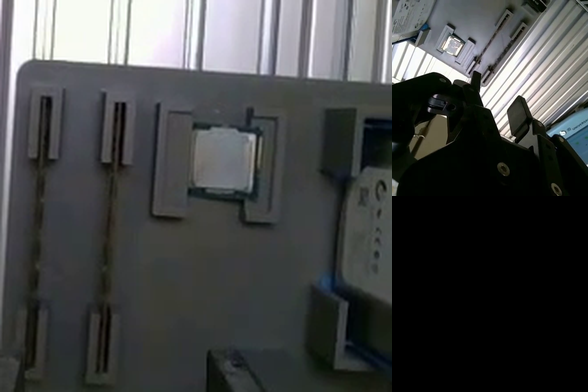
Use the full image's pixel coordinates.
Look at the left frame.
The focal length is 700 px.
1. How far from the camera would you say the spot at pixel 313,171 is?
37.8 centimeters
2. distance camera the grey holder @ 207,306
37.4 centimeters
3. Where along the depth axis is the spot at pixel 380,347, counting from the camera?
33.5 centimeters
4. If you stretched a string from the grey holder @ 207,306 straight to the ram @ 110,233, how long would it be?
6.4 centimeters
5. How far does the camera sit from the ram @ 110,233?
35.8 centimeters
